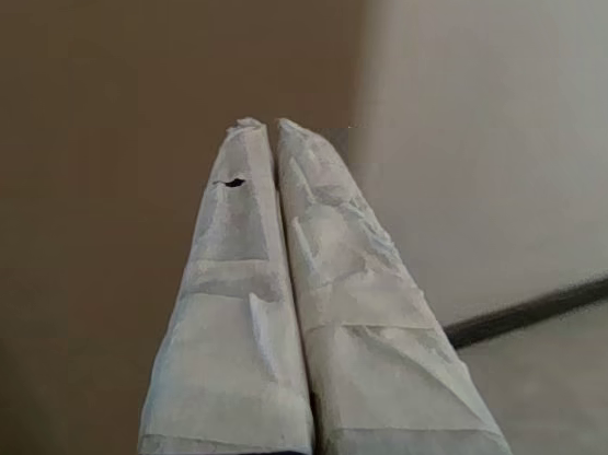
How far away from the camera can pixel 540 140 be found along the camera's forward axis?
67.3 centimetres

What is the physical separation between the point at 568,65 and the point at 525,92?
40 millimetres

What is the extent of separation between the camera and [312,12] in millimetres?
464

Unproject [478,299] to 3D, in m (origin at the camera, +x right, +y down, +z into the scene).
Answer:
(0.195, 0.081, 0.864)

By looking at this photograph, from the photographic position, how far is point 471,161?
2.158 ft

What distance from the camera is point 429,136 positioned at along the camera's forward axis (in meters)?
0.608

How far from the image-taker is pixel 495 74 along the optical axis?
584mm

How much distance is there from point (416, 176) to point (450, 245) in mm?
133

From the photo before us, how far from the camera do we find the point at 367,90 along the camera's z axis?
0.541m

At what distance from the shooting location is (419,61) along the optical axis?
0.538 metres

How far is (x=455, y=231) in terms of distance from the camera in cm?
73.2

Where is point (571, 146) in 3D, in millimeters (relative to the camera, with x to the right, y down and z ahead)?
(245, -77, 701)

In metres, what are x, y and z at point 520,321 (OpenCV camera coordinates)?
(0.263, 0.114, 0.939)

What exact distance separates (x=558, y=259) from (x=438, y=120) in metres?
0.341

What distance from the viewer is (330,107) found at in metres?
0.533
